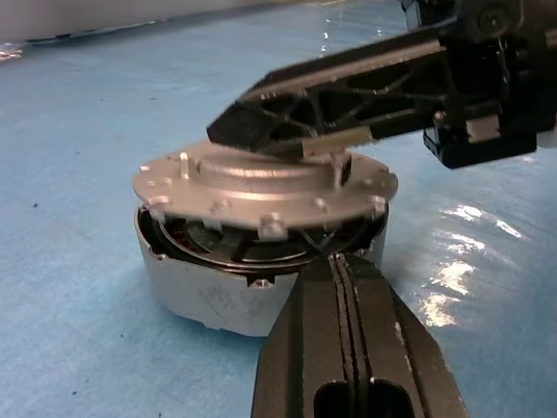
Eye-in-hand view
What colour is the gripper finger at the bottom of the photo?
The gripper finger at the bottom is black.

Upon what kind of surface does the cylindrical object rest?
A shiny blue surface

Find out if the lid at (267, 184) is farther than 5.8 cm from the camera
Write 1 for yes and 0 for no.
1

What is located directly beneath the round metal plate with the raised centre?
An open cylindrical metal housing

